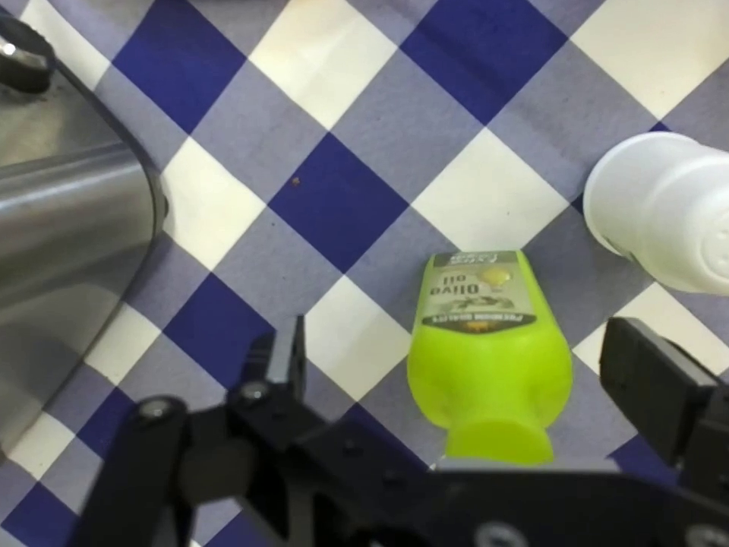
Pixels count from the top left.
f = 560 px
The white shaker at [692, 213] or the spot at pixel [341, 340]: which one is nearer the camera? -> the white shaker at [692, 213]
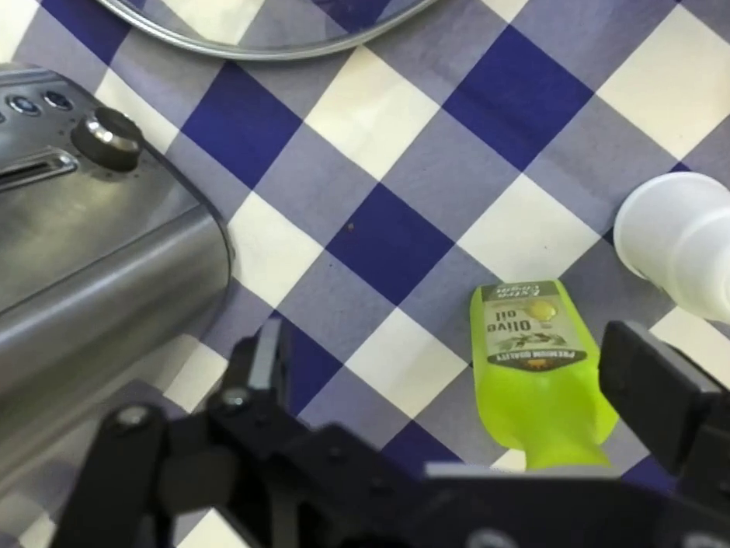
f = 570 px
The white shaker at [712, 247] or the spot at pixel [325, 506]: which one is nearer the camera? -> the spot at pixel [325, 506]
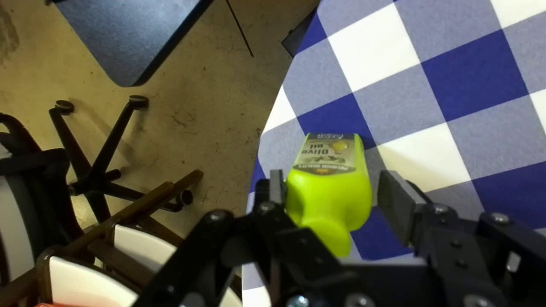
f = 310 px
The olive-oil-labelled bottle at [330, 194] or the spot at pixel [132, 133]: which one is nearer the camera? -> the olive-oil-labelled bottle at [330, 194]
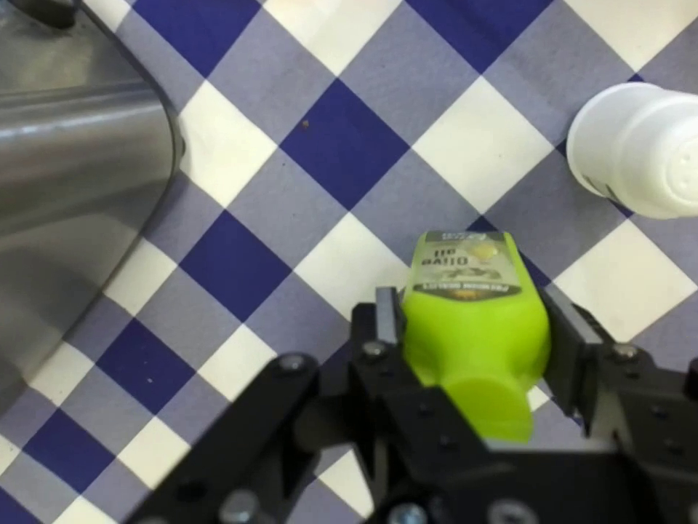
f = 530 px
The spot at pixel [508, 39] or the green bottle at [470, 350]: which one is nearer the camera? -> the green bottle at [470, 350]
